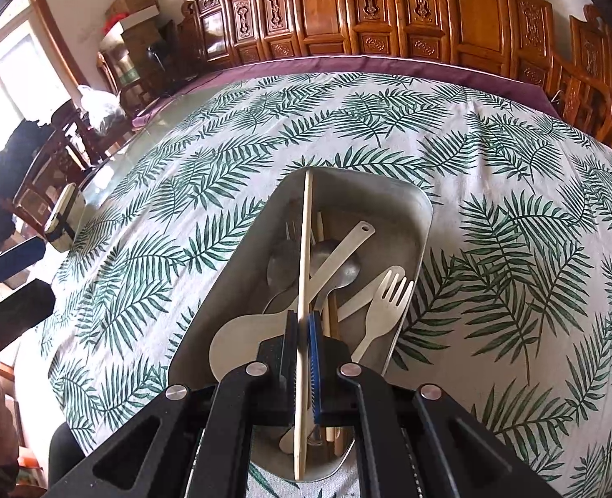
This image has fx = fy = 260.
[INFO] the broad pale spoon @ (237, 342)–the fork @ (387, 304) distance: 11 centimetres
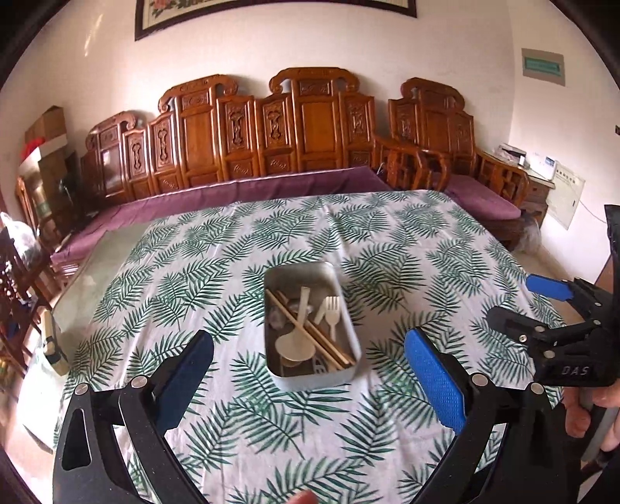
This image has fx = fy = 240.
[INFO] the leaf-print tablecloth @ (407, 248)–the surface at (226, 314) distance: 43 centimetres
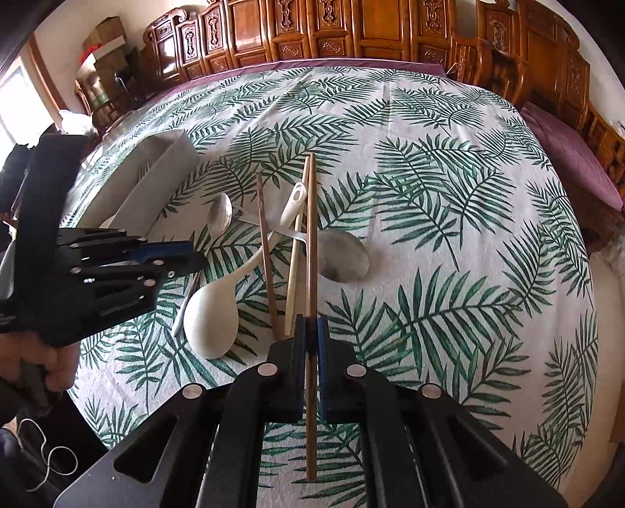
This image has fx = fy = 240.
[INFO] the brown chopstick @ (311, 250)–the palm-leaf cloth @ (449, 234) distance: 13 centimetres
